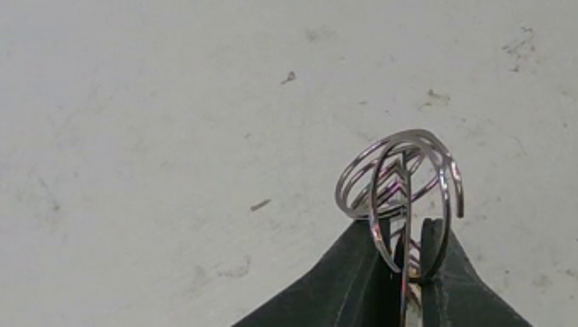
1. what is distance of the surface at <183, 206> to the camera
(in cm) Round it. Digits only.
46
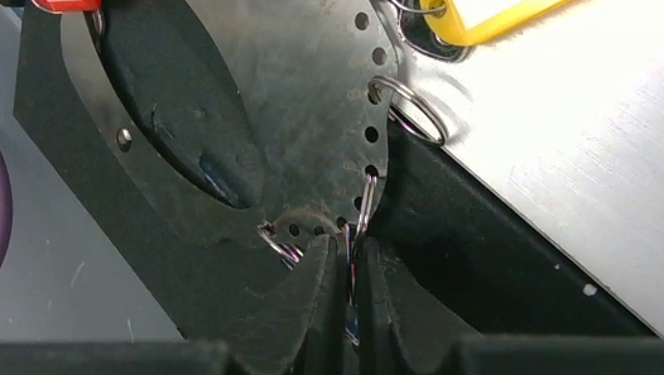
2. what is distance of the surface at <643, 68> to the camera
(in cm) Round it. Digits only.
10
